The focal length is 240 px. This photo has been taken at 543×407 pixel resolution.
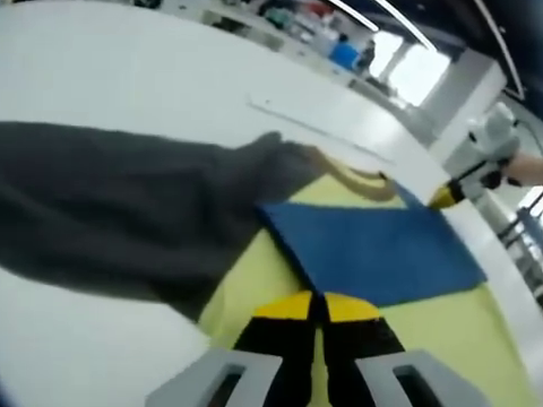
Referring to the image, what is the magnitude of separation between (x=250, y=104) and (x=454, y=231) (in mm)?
351

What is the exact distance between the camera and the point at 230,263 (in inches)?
4.75

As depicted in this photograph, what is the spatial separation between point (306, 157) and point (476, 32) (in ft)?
14.692

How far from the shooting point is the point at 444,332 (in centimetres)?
13.9

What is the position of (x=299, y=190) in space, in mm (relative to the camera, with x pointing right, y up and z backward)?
(22, 11, -193)

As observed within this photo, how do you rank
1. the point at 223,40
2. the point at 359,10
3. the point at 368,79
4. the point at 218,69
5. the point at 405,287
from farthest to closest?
1. the point at 359,10
2. the point at 368,79
3. the point at 223,40
4. the point at 218,69
5. the point at 405,287

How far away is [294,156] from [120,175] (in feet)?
0.511

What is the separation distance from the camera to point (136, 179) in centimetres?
13.0

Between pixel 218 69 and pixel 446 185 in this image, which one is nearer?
pixel 446 185

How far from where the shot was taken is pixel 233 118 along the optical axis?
0.242 metres

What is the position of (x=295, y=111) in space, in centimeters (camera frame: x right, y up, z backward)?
(3.3, 13.8, -34.2)

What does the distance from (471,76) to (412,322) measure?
15.377ft

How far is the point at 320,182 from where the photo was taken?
0.216 meters

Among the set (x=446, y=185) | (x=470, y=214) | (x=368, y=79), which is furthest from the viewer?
(x=368, y=79)

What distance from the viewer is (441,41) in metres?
3.212

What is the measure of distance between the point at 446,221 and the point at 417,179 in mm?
130

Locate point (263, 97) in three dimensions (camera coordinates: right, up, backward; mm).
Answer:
(-16, 151, -323)

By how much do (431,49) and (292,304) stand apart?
5.734 meters

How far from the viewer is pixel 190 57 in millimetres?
330

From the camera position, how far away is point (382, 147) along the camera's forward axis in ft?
1.424

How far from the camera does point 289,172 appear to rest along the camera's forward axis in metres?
0.204

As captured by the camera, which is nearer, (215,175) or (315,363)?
(315,363)

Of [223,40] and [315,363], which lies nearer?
[315,363]
